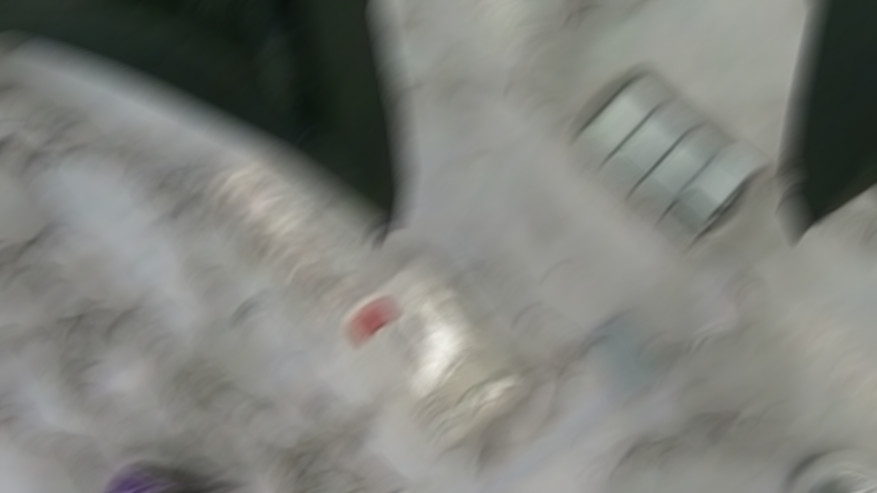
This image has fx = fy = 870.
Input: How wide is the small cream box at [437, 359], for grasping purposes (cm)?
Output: 3.2 cm
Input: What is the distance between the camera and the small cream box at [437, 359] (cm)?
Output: 26.1 cm
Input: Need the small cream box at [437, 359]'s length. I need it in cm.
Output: 5.4 cm
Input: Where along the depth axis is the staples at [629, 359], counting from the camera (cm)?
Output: 27.2 cm
